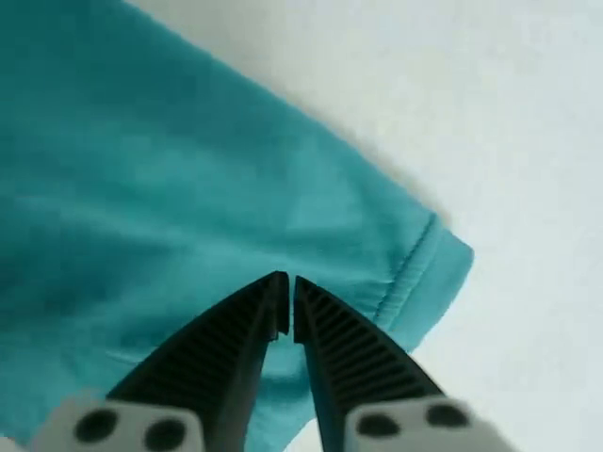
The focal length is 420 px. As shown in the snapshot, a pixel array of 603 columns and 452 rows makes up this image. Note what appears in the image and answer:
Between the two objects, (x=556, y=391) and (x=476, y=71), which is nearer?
(x=476, y=71)

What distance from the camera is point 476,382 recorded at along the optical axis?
0.208 m

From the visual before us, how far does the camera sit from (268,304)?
0.385 ft

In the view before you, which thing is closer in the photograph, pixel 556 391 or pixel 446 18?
pixel 446 18

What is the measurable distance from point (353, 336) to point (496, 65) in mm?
131

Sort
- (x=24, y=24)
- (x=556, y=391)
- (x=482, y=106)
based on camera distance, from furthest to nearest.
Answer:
1. (x=556, y=391)
2. (x=482, y=106)
3. (x=24, y=24)

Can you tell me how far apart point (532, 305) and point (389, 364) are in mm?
138

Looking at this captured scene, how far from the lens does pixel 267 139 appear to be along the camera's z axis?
162 mm

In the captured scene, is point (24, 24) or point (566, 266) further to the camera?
point (566, 266)

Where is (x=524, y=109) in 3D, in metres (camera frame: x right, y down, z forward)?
(0.088, -0.048, 0.177)

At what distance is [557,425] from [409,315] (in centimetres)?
11.0

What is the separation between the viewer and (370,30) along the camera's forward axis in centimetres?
16.5

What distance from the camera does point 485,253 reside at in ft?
0.629

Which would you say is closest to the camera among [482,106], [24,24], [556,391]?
[24,24]

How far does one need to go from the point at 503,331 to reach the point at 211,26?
0.605 ft

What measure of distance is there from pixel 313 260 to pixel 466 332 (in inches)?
3.40

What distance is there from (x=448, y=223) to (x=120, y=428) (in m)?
0.152

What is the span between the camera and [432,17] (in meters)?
0.166

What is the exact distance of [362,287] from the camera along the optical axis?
17.7 centimetres

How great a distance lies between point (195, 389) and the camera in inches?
3.34

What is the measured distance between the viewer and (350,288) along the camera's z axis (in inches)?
6.94

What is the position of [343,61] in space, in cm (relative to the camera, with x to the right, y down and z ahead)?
(1.2, -6.5, 16.7)

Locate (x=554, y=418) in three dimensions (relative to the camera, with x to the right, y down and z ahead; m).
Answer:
(0.123, 0.098, 0.217)
